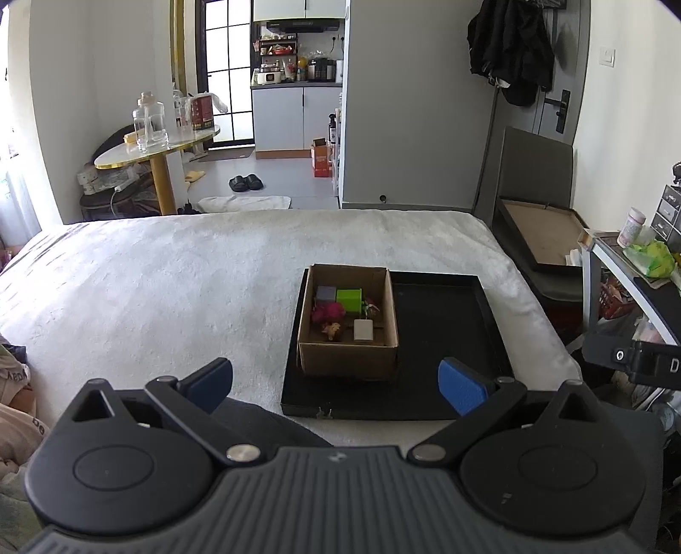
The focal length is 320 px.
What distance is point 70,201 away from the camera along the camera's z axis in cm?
122.8

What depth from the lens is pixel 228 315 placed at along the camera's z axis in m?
0.620

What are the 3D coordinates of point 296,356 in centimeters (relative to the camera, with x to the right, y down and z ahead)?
(-6.5, 12.1, 51.8)

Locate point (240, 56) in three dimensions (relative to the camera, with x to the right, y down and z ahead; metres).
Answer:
(-0.975, -2.327, 2.525)

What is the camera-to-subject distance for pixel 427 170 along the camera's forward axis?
1827mm

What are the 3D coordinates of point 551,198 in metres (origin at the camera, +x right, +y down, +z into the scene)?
(0.853, -0.338, 1.006)

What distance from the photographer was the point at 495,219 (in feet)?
3.351

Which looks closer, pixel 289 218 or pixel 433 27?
pixel 289 218

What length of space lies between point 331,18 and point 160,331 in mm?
2923

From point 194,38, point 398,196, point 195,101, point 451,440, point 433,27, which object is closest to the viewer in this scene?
point 451,440

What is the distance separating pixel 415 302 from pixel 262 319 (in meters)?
0.320

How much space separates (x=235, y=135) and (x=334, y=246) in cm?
291.9

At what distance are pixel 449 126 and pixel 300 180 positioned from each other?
1.225 meters

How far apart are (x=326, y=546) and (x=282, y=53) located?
11.011 ft

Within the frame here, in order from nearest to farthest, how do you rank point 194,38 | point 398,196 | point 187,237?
1. point 187,237
2. point 398,196
3. point 194,38

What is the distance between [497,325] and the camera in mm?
609

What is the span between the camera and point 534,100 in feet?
3.689

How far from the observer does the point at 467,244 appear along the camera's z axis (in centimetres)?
86.0

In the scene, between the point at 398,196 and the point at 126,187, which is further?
the point at 398,196

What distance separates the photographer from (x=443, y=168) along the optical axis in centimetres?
181.6

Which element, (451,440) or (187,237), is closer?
(451,440)

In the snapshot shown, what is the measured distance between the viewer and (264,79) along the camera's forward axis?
236.6 centimetres

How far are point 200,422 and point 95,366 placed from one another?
0.632 m
